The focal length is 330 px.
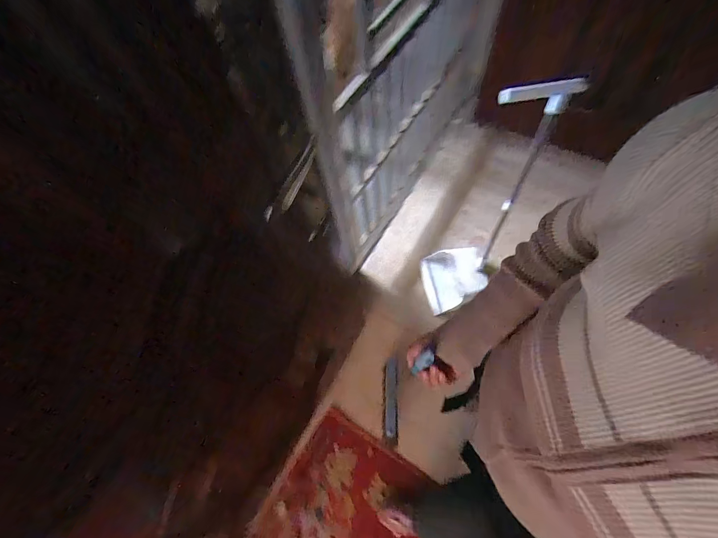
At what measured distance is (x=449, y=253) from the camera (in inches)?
54.32

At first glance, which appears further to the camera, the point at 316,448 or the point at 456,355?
the point at 316,448

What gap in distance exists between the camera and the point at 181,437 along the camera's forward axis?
1.016 m

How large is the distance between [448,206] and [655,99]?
2.798ft

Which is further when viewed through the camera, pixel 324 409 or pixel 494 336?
pixel 324 409

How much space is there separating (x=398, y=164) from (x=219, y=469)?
121.8 centimetres

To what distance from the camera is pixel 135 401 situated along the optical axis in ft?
3.113

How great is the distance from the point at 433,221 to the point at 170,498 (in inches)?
56.31

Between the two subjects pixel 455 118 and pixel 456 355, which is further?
pixel 455 118

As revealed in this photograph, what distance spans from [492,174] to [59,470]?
1.860 m

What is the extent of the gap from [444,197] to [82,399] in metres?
1.500

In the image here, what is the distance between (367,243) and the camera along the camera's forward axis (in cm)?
153.0

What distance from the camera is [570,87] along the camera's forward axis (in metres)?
0.592

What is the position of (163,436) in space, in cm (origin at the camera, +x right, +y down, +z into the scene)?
(-58.6, 50.4, 100.0)

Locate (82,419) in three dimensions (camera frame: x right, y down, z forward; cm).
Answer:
(-74.0, 40.1, 89.2)

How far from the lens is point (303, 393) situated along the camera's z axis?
114.9 cm

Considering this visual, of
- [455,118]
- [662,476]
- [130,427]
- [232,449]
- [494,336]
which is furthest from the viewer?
[455,118]

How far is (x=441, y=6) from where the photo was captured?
83.2 cm

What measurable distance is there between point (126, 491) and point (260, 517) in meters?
0.386

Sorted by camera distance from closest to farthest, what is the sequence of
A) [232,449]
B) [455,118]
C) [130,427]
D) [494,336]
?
[494,336], [130,427], [232,449], [455,118]

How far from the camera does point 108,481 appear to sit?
35.78 inches

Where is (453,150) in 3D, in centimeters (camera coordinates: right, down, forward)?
(40.4, -50.4, 140.4)

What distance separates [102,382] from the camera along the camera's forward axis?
2.987 feet
